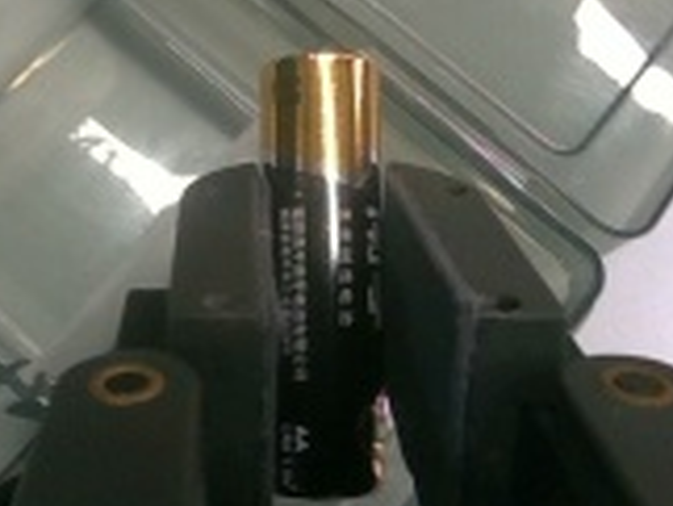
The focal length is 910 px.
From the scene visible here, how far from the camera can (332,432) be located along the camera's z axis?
3.66 inches

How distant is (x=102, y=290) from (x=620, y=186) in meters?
0.098

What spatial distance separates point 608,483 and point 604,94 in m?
0.130

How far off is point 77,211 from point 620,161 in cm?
10.2

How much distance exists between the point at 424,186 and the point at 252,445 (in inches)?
1.41

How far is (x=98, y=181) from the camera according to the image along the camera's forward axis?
161mm

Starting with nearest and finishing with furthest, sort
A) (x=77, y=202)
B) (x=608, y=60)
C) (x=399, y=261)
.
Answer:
(x=399, y=261), (x=77, y=202), (x=608, y=60)

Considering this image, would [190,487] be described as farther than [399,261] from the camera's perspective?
No

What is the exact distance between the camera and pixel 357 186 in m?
0.095

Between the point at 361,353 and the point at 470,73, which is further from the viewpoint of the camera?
the point at 470,73

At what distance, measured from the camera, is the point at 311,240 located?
94 mm

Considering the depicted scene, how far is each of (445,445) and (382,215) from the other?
1.10 inches

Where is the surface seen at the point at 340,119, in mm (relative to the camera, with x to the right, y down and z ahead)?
(0, -14, 95)

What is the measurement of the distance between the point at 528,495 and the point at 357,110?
42 millimetres

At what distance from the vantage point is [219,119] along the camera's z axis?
0.167 m

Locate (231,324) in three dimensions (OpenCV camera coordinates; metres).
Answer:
(-0.009, 0.006, 0.074)

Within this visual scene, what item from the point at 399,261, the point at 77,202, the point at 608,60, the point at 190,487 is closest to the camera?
the point at 190,487

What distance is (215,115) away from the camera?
167mm

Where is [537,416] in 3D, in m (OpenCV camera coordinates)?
(0.016, 0.013, 0.074)

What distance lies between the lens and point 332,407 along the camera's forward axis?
9.3 centimetres

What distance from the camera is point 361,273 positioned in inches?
3.74

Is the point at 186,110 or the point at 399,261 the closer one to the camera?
the point at 399,261

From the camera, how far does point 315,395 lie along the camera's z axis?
0.304 feet
